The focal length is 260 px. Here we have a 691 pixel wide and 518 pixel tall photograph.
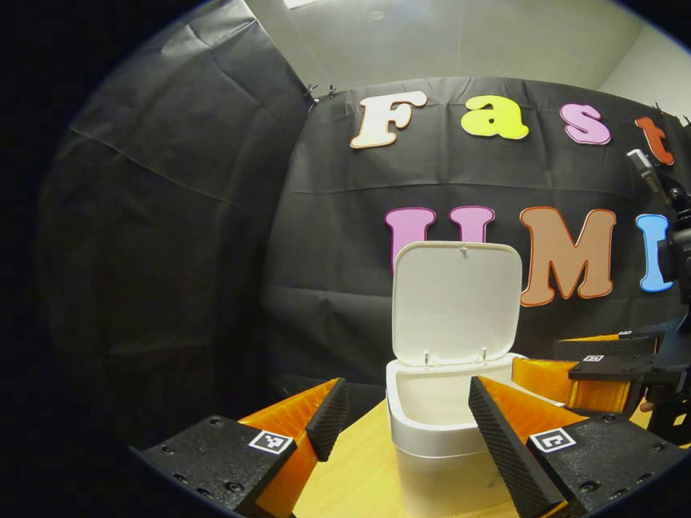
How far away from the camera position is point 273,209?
0.82 m

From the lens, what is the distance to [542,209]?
1.658 feet

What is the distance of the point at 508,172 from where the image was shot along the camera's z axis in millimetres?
578

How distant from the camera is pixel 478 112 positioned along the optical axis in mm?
626

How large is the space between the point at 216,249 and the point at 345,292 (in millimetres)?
403

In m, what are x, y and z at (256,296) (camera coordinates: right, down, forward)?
(-0.291, 0.131, 0.774)

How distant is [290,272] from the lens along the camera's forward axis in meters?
0.81

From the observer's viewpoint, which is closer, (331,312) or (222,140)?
(222,140)

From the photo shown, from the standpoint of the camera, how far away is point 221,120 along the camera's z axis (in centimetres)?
50.8

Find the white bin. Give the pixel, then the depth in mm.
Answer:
(443, 440), 148 mm

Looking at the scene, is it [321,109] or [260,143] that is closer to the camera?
[260,143]

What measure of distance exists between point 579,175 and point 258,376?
49.36 inches

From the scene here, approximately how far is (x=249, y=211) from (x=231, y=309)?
12.59 inches

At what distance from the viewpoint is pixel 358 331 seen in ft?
2.44

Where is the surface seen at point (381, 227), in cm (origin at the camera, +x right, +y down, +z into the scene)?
(10.5, -10.8, 74.7)

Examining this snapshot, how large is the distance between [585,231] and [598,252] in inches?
3.28

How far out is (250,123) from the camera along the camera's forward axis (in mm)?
616

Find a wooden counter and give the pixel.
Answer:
(362, 456)

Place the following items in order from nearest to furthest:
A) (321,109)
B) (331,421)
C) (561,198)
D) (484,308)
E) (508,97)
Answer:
(331,421) → (484,308) → (561,198) → (508,97) → (321,109)
